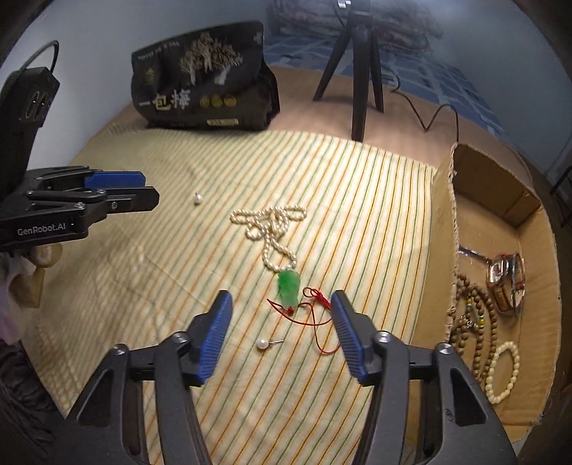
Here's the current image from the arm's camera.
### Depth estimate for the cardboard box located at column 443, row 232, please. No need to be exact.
130 mm

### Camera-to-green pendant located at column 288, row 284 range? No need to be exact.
164 mm

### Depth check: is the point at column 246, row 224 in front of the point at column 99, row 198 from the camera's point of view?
No

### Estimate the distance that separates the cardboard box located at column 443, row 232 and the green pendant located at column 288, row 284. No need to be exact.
126 mm

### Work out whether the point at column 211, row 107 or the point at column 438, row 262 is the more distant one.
The point at column 211, row 107

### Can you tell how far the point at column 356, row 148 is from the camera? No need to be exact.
234 mm

